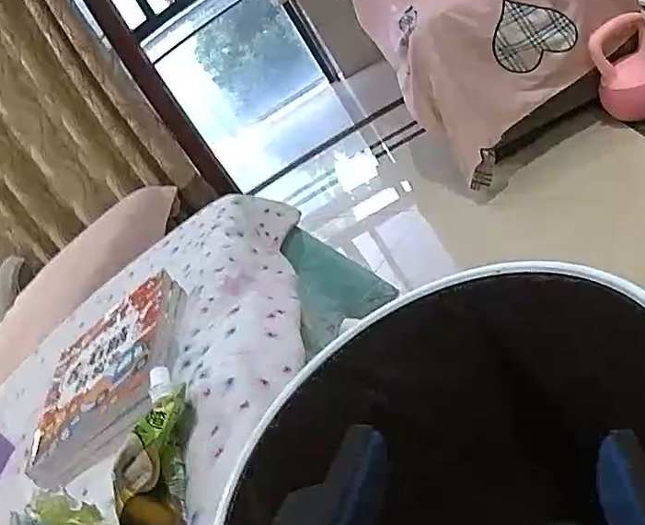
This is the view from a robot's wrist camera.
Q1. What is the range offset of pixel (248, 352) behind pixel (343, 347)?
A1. About 0.115 metres further away.

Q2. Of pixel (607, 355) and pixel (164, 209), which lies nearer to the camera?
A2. Pixel (607, 355) is closest.

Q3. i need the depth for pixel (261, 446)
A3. It's roughly 0.246 metres from the lens.

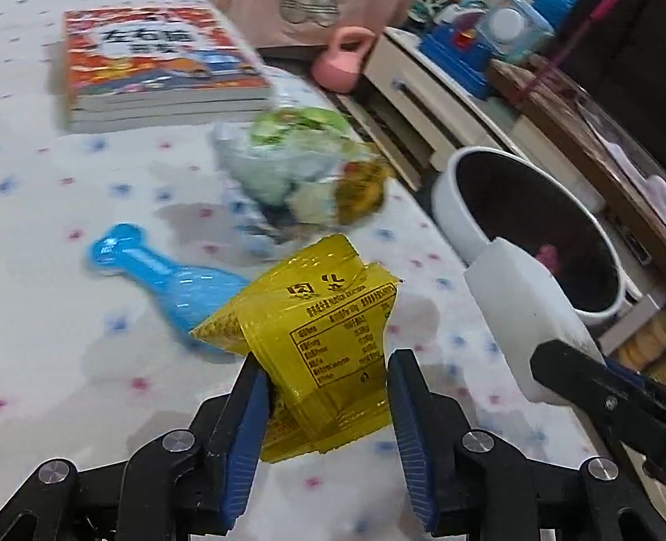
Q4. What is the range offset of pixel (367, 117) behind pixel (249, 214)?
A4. About 1.224 metres further away.

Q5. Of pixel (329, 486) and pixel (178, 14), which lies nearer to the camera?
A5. Pixel (329, 486) is closest.

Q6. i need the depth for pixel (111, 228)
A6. It's roughly 0.215 metres from the lens.

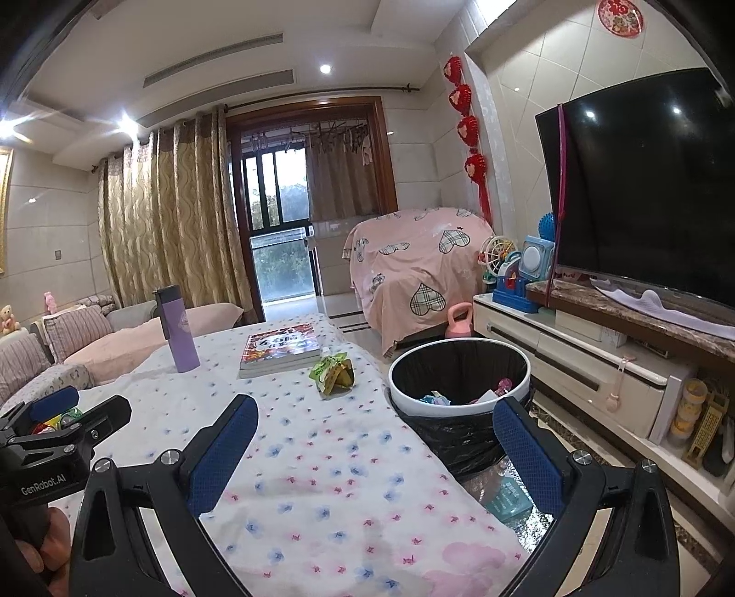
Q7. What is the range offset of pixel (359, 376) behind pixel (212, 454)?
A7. About 0.375 metres further away.

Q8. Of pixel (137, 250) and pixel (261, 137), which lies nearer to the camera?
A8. Pixel (137, 250) is closest.

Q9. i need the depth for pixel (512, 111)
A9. It's roughly 1.183 metres from the lens.

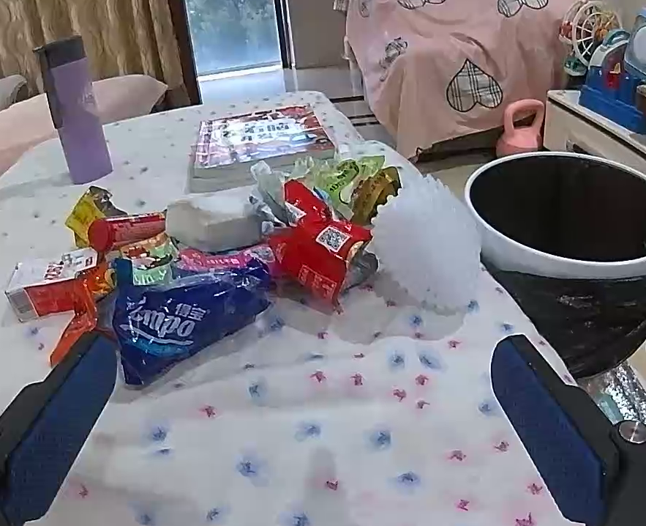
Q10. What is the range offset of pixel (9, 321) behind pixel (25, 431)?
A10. About 0.239 metres further away.

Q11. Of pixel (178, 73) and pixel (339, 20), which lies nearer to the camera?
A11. Pixel (178, 73) is closest.

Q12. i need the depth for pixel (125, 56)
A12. It's roughly 2.024 metres from the lens.

